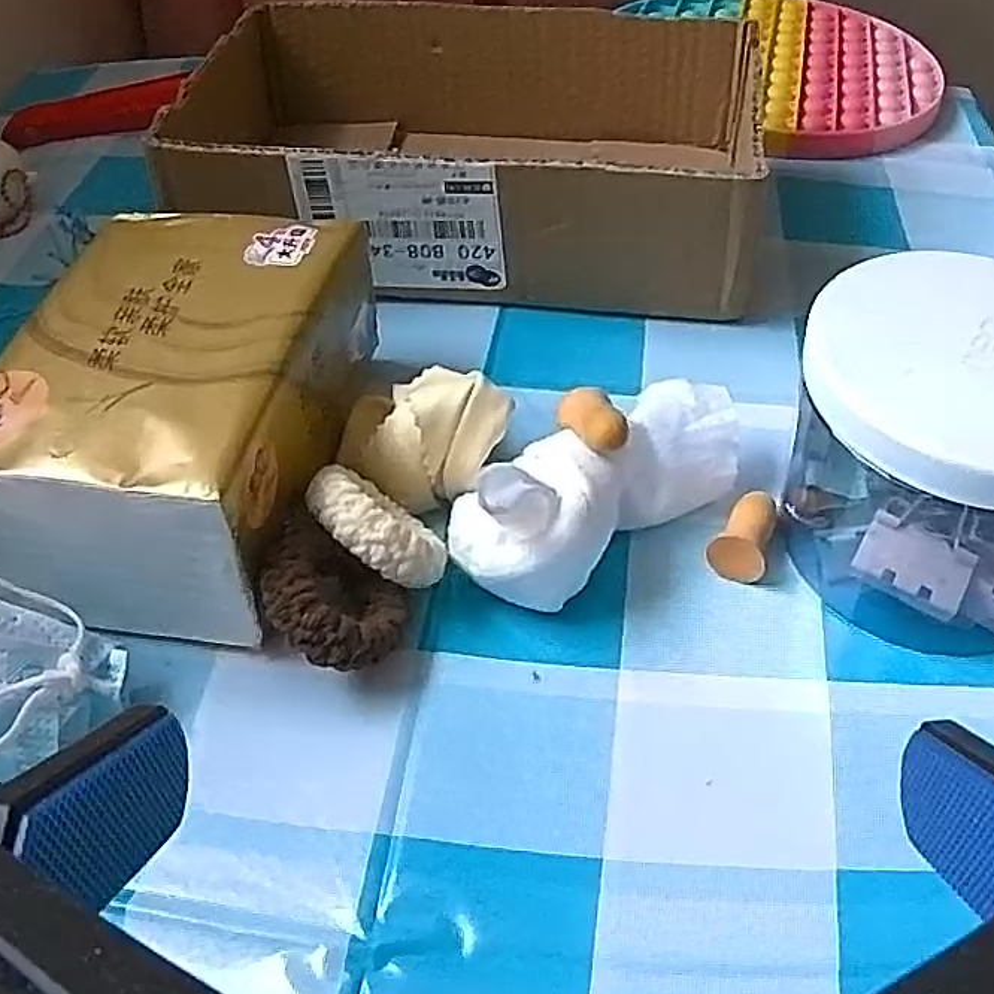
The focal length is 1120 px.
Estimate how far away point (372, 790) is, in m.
0.27
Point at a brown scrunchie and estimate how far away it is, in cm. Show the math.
Location: (326, 603)
Edges: (268, 552), (390, 653)
Size in the image = √((390 - 268)² + (653 - 552)²) = 158 px
True size ≈ 4.1 cm
Depth = focal length × true size / size in the image = 1120 × 4.1 / 158 = 29.1 cm
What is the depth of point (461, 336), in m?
0.40
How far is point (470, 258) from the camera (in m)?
0.40
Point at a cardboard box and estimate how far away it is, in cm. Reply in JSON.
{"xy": [391, 99], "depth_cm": 49.2}
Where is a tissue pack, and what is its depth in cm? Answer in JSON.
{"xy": [167, 402], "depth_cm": 28.3}
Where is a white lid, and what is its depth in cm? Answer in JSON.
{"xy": [972, 381], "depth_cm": 27.3}
